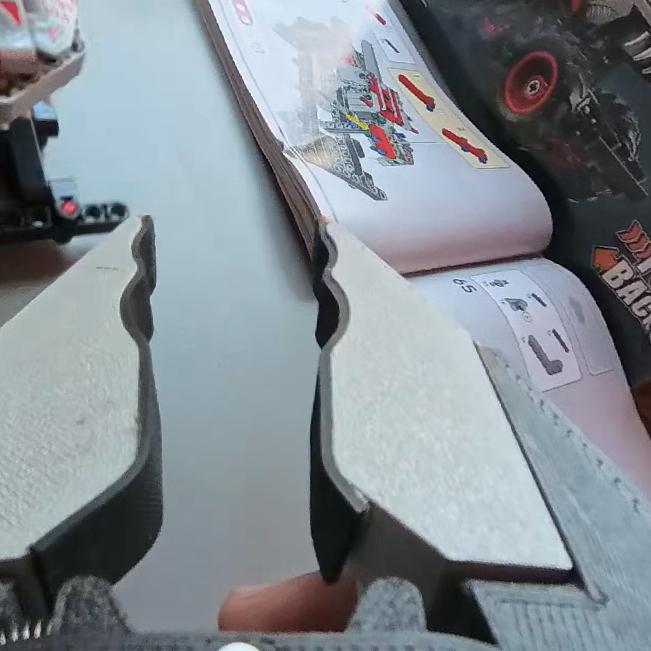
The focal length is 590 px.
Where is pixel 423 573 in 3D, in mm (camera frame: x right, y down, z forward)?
(10, 27, 69)

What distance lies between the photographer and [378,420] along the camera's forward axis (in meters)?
0.084

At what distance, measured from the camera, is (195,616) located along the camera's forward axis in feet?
0.500

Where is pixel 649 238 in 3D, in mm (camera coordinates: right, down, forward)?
(127, -37, 258)

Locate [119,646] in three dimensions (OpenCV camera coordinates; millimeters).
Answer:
(-19, 28, 52)

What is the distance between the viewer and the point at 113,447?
74 millimetres

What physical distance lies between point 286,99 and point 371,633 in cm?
23.1

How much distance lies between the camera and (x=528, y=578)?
69 mm

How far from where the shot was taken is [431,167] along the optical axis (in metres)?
0.262

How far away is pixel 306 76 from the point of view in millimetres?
266

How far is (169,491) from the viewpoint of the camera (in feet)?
0.531

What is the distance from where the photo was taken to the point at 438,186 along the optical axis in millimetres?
255

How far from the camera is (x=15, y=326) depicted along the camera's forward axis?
9.0 cm
